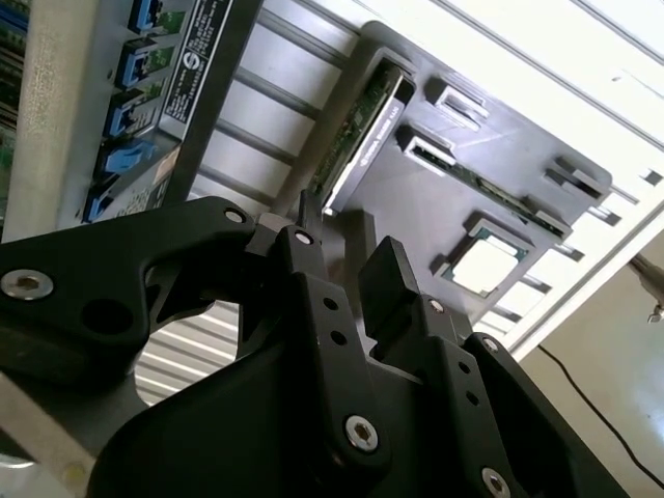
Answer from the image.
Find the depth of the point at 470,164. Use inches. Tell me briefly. The point at 470,164 sits 11.9 inches from the camera.
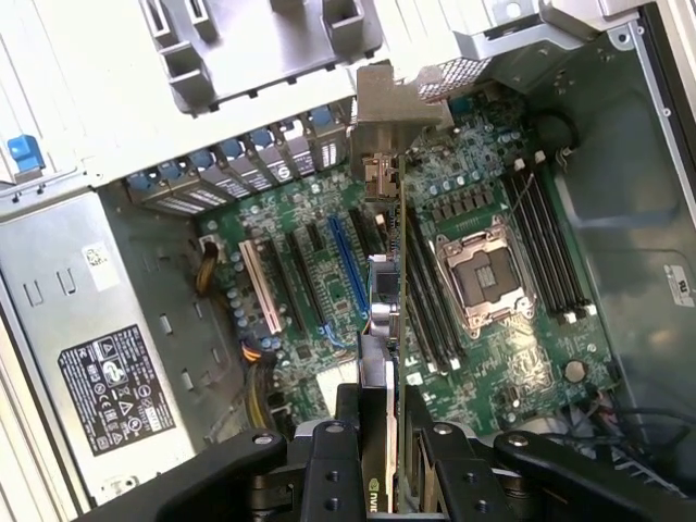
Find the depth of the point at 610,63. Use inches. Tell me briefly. The point at 610,63 sits 10.9 inches from the camera.
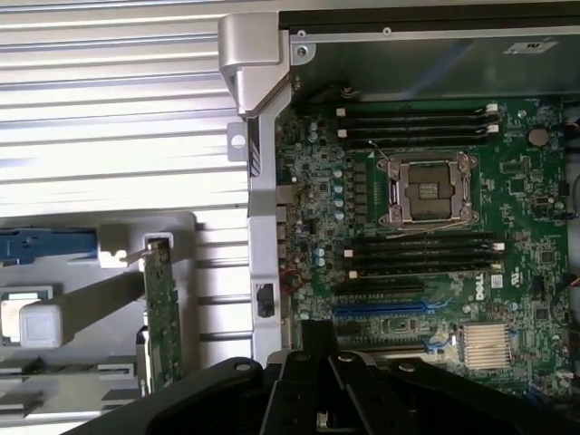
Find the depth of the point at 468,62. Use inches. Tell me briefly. The point at 468,62 sits 10.5 inches from the camera.
